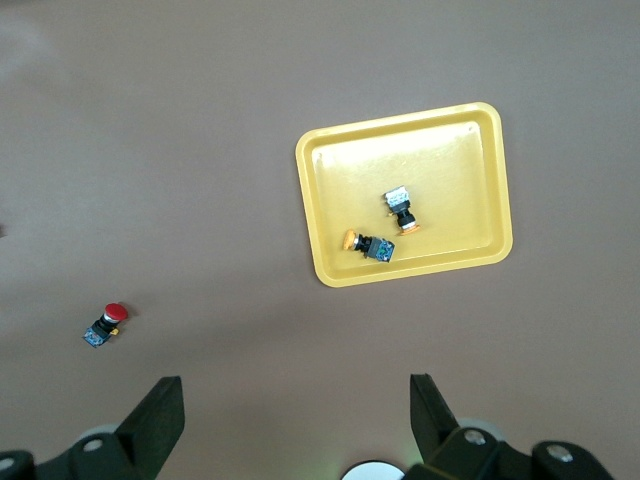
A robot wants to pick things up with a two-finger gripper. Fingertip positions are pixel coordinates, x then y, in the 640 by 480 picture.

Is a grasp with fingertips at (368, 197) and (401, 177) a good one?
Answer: No

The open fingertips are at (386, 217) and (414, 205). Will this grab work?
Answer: Yes

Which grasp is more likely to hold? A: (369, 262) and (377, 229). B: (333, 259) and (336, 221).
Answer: A

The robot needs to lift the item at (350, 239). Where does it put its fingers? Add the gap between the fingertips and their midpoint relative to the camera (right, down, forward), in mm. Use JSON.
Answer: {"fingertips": [[363, 258], [371, 229]], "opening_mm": 53, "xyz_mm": [77, 4, 664]}

